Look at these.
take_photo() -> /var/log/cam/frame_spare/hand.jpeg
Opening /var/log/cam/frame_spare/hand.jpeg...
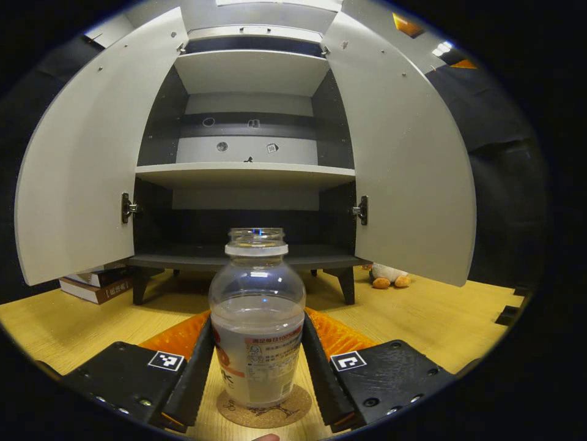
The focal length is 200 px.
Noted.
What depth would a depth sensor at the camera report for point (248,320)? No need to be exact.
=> ~0.10 m
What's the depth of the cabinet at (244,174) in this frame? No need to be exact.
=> ~0.38 m
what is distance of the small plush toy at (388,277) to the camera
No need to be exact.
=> ~0.51 m
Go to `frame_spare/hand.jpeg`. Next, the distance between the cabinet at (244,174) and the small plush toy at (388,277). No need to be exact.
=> ~0.50 m
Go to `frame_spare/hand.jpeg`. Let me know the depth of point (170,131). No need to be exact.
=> ~0.44 m
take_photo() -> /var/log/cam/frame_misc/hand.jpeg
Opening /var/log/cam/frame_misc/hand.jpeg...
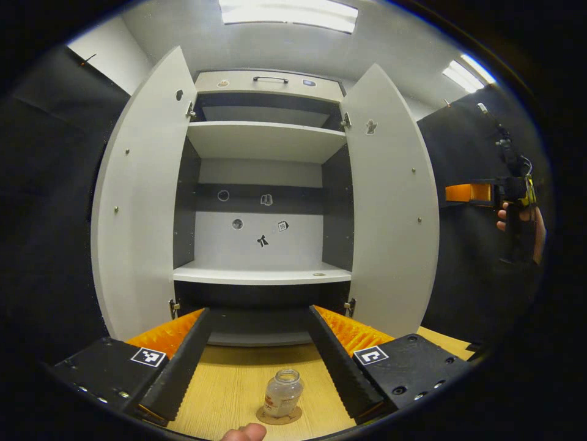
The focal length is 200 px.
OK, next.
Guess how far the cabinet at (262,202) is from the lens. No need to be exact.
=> ~0.70 m
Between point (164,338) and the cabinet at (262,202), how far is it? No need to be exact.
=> ~0.64 m
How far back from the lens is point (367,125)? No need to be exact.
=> ~0.41 m
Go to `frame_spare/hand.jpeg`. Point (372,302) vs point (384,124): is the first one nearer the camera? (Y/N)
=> N
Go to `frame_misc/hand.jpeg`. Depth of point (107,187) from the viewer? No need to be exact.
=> ~0.15 m
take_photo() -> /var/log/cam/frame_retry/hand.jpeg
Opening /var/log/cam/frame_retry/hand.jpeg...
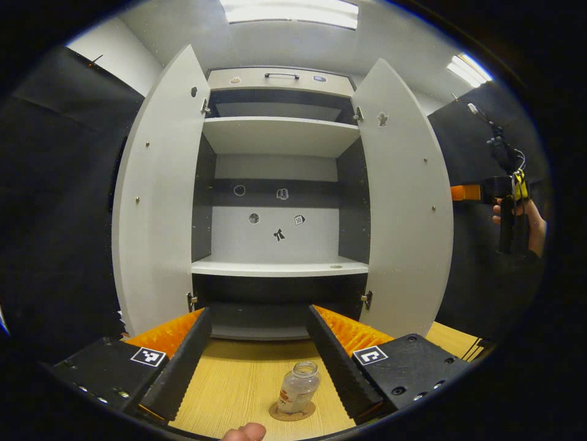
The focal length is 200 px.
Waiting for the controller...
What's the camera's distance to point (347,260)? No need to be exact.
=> ~0.62 m
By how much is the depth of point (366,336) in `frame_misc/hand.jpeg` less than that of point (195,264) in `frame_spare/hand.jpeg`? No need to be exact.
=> 0.23 m
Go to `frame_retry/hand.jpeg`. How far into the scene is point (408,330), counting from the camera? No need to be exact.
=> ~0.28 m
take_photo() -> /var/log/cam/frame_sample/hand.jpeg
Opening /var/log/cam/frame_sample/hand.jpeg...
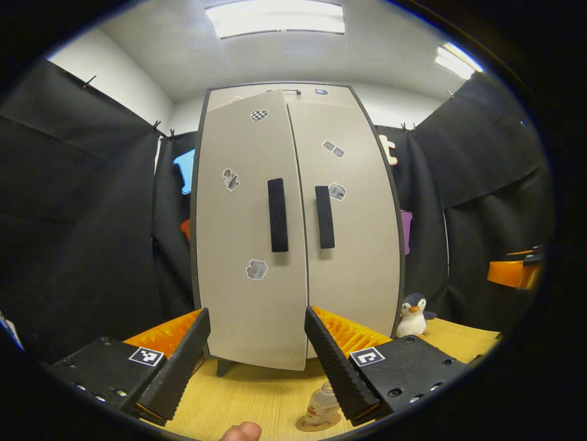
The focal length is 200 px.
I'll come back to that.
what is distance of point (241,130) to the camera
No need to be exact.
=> ~0.43 m
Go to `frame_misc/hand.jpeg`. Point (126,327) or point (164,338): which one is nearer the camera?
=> point (164,338)
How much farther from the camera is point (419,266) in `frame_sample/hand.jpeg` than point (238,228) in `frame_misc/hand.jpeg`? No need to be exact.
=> 0.27 m
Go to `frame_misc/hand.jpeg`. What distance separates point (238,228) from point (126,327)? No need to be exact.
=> ~0.54 m
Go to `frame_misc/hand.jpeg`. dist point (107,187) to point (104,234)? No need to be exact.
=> ~0.06 m
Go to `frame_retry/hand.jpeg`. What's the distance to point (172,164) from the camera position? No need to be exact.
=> ~0.29 m
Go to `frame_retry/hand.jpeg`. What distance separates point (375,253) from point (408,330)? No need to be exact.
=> ~0.23 m
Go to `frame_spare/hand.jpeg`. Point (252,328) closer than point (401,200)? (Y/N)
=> Y
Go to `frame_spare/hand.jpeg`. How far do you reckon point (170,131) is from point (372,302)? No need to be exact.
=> ~0.76 m
